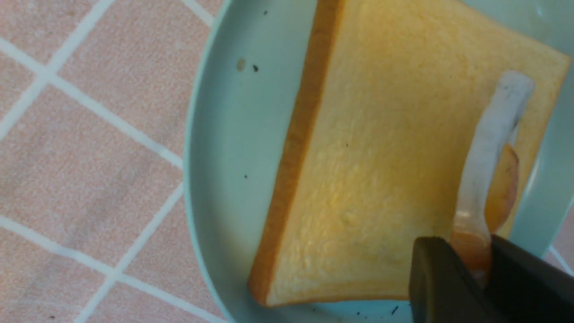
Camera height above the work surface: 5.8in
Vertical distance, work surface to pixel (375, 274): 1.5in
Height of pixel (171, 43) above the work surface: 0.0in
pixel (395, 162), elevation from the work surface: 1.6in
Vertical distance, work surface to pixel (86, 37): 0.0in
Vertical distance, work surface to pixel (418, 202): 1.7in
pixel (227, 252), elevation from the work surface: 0.6in
